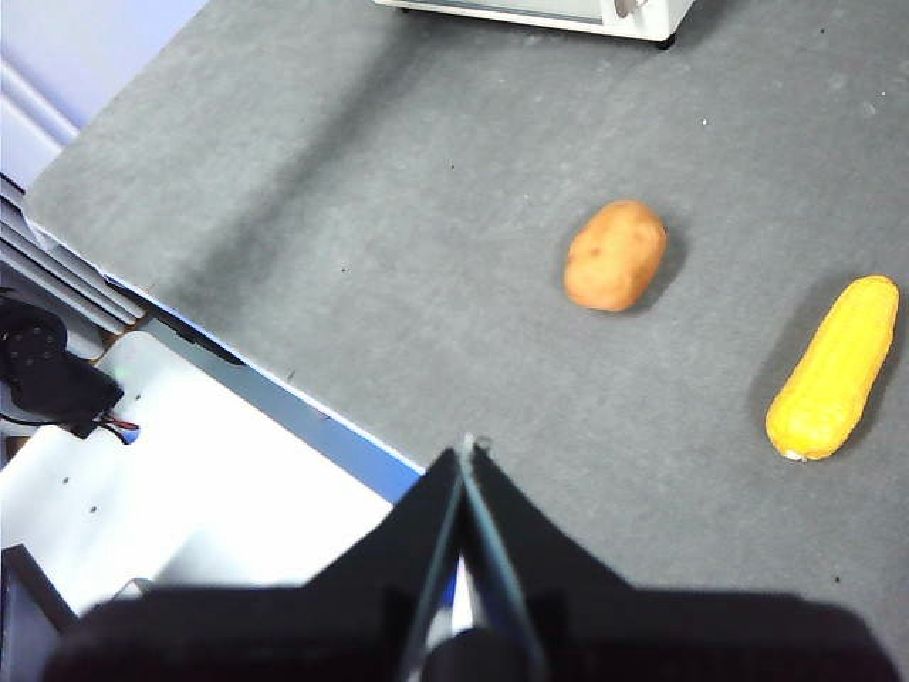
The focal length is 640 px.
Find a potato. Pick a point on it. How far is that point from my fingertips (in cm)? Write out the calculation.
Where the fingertips would meet: pixel (465, 462), depth ≈ 13.4 cm
Potato: pixel (617, 252), depth ≈ 44.2 cm
Ahead = object depth − fingertip depth = 44.2 − 13.4 = 30.8 cm
Right of the fingertips ≈ 10.5 cm
Down from the fingertips ≈ -8.6 cm
Total distance = √(ahead² + right² + down²) = √(30.8² + 10.5² + (-8.6)²) = 33.7 cm
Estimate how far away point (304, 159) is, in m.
0.677
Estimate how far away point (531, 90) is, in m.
0.621
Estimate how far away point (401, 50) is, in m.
0.713
